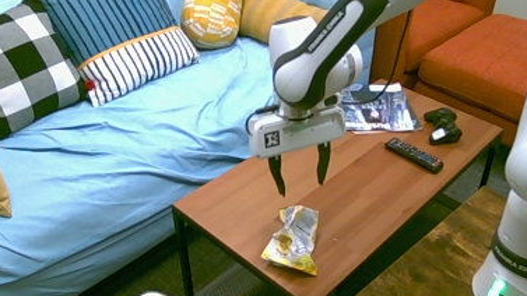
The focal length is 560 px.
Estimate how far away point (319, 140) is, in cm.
110.3
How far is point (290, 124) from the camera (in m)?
1.064
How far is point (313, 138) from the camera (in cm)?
109.7
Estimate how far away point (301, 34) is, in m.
0.979
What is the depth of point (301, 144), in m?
1.089
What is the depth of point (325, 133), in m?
1.103
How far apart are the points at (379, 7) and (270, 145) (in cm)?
37.2
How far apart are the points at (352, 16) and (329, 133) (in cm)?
34.3
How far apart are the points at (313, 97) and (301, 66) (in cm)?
5.4
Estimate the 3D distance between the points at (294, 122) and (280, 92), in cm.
15.6
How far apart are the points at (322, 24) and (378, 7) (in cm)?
9.0
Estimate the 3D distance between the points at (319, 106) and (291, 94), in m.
0.169
